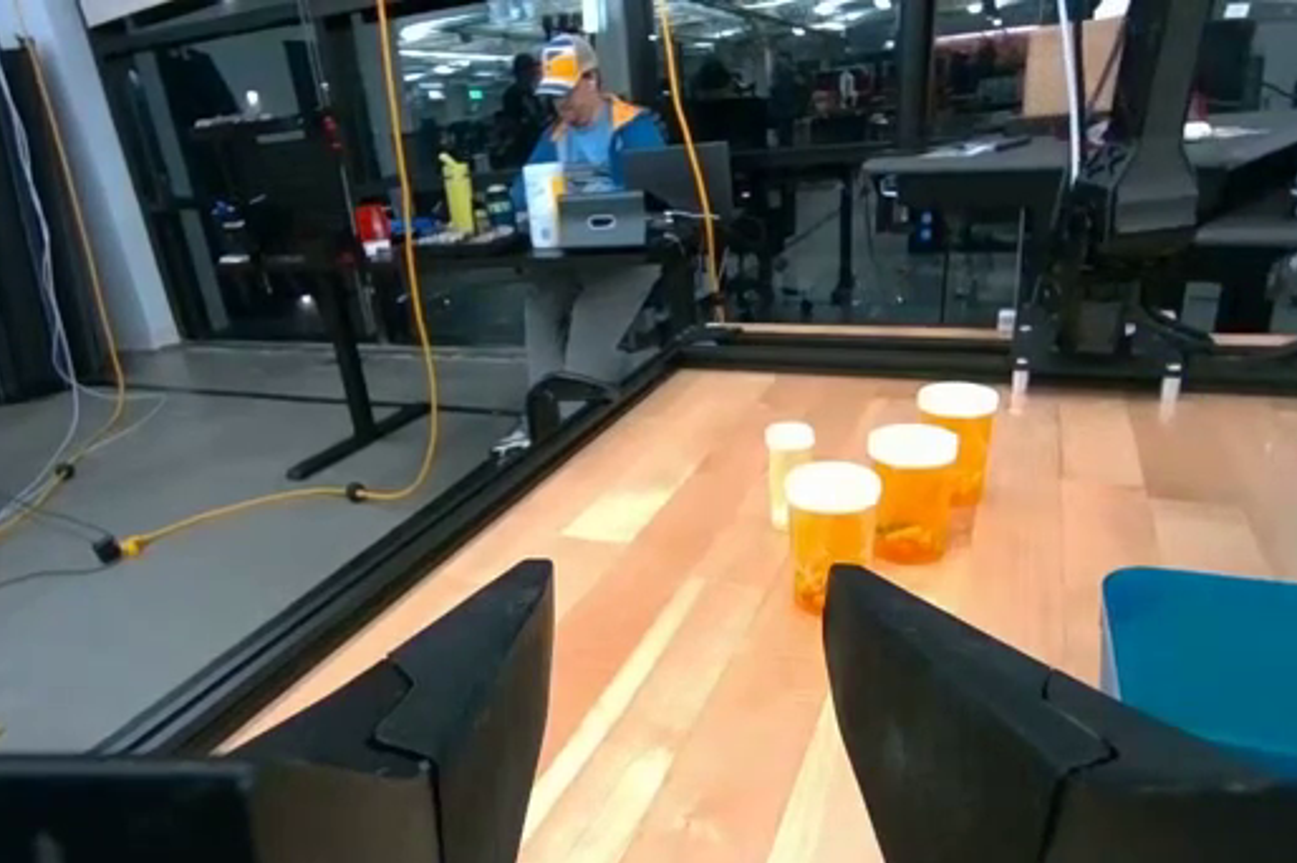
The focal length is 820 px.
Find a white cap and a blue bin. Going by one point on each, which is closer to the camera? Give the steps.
White cap: at (912, 445), depth ≈ 42.8 cm
Blue bin: at (1237, 654), depth ≈ 29.3 cm
Comparison: 29.3 < 42.8
Closer: blue bin
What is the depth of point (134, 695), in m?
1.828
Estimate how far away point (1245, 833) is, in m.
0.042
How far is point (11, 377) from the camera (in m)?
3.887
